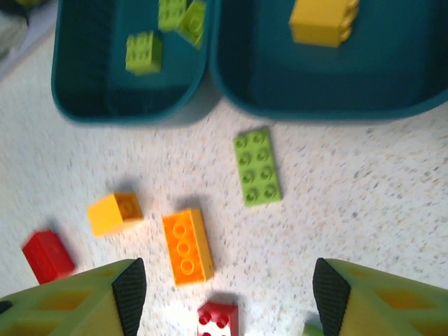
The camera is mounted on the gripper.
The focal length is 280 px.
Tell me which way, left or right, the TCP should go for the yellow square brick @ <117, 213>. left
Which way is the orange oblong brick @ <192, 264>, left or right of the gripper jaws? left
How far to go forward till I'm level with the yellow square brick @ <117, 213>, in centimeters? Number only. 14.7
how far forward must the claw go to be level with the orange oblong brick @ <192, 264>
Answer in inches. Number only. 4.4
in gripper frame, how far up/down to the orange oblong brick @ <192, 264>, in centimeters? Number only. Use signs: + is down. 10.7
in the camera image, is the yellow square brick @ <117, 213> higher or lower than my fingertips higher
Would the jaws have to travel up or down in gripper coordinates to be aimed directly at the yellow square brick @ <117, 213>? down
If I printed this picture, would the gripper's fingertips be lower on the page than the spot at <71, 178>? yes
